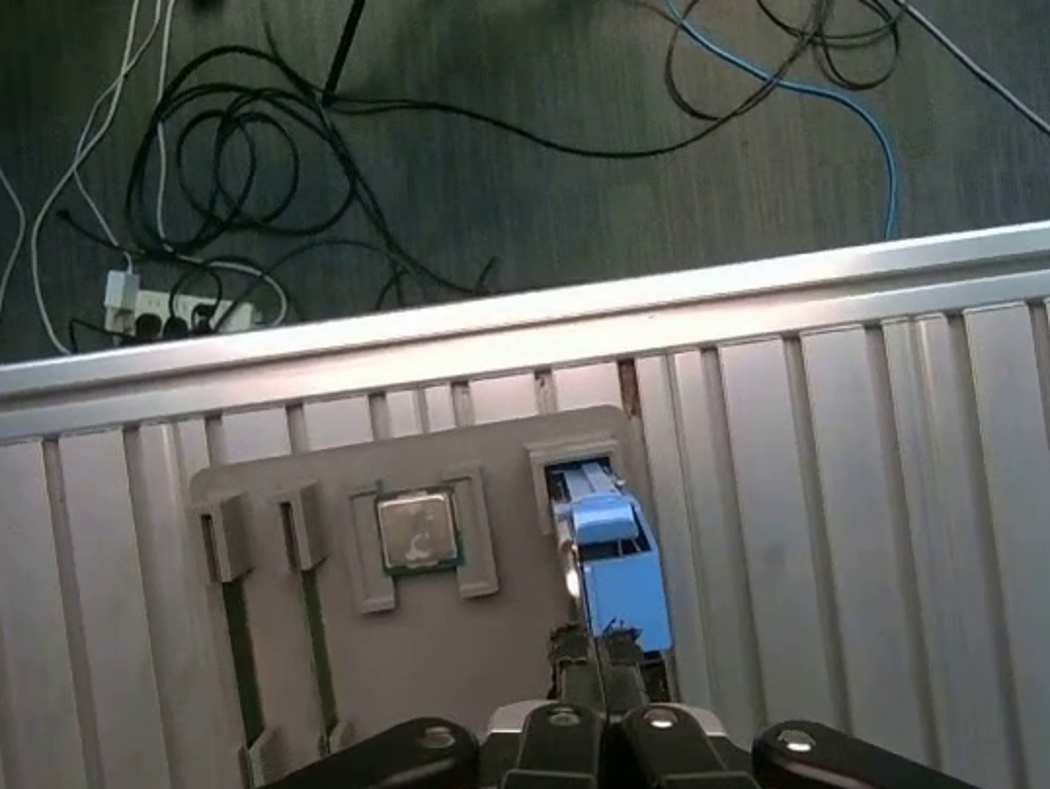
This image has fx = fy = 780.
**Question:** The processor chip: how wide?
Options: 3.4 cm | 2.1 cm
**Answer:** 3.4 cm

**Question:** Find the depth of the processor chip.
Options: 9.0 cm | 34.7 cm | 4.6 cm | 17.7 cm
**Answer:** 34.7 cm

